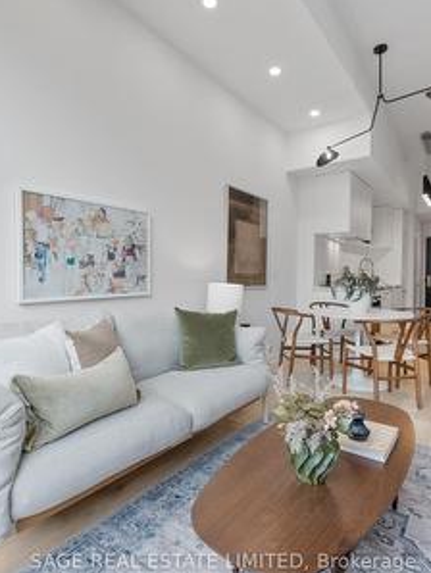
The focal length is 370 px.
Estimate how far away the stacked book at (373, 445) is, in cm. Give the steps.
Edge pixels: (340, 437), (391, 453)
True span ≈ 21.9 cm
Apparent span = sqrt((391 - 340)^2 + (453 - 437)^2) = 53 px
Depth = focal length * true span / apparent span = 370 * 21.9 / 53 = 152.9 cm
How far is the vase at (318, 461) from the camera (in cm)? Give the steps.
Edge pixels: (289, 452), (340, 452)
True span ≈ 17.6 cm
Apparent span = 340 - 289 = 51 px
Depth = focal length * true span / apparent span = 370 * 17.6 / 51 = 127.7 cm
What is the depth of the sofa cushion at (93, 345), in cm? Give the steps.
Edge pixels: (74, 350), (118, 334)
True span ≈ 24.5 cm
Apparent span = sqrt((118 - 74)^2 + (350 - 334)^2) = 47 px
Depth = focal length * true span / apparent span = 370 * 24.5 / 47 = 192.9 cm
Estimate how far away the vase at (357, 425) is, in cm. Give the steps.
Edge pixels: (358, 413), (358, 441)
True span ≈ 12.2 cm
Apparent span = 441 - 413 = 28 px
Depth = focal length * true span / apparent span = 370 * 12.2 / 28 = 161.2 cm
